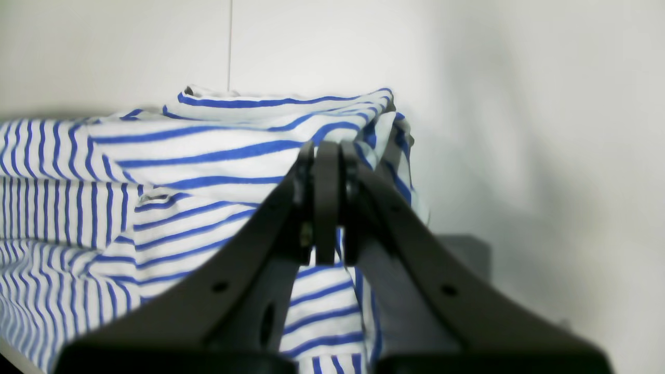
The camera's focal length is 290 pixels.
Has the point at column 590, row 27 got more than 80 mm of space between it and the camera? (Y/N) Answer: Y.
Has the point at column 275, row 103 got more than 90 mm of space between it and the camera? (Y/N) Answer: Y.
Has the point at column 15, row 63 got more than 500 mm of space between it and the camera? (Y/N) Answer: N.
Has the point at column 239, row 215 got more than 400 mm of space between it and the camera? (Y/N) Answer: N.
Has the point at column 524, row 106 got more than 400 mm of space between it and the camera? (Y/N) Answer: N.
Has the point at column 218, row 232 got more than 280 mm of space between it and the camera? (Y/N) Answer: N.
